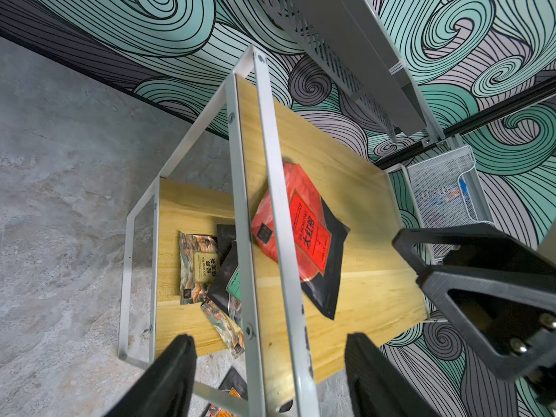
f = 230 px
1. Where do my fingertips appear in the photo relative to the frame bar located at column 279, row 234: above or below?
below
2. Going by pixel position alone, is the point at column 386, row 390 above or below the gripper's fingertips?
below
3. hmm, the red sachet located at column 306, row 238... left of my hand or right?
right
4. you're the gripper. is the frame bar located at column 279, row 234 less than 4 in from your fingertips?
yes
